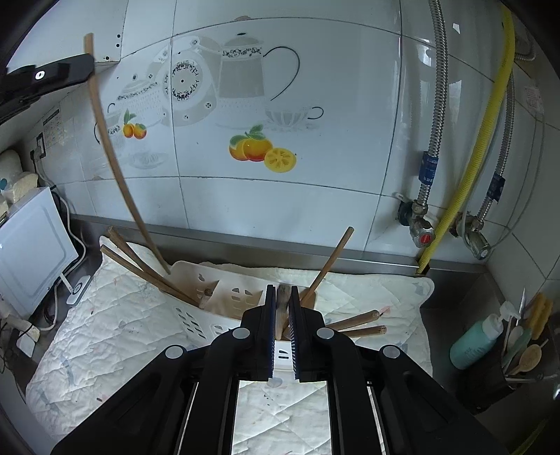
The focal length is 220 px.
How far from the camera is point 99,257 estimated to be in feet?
1.564

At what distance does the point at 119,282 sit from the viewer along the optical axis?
40.3 cm

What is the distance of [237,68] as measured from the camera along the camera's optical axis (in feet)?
0.727

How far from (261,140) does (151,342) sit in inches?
15.12

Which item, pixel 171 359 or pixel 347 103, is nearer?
pixel 171 359

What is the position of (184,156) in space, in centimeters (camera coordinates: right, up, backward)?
(-15.5, 13.4, -31.1)

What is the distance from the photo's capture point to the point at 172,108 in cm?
26.3

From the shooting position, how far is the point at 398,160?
0.852 ft

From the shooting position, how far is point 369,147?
10.24 inches

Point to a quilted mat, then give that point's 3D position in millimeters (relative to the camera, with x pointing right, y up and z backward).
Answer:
(105, 333), at (-346, -189, -293)

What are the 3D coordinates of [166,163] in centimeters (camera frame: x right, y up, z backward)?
(-19.6, 13.0, -32.2)

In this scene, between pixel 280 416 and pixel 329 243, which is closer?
pixel 280 416

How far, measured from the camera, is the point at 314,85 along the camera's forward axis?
0.737ft

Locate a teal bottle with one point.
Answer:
(473, 347)

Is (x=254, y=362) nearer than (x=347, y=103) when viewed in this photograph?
Yes

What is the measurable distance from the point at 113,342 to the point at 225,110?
1.469 ft

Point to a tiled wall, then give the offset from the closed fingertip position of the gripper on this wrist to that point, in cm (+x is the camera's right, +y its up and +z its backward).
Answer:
(315, 210), offset (5.6, 8.0, -20.4)

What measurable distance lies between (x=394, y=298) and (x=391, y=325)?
54 mm

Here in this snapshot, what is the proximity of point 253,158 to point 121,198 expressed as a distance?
1.087 feet

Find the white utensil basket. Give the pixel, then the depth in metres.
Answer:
(217,301), 0.259 metres

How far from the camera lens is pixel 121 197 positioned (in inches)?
15.03
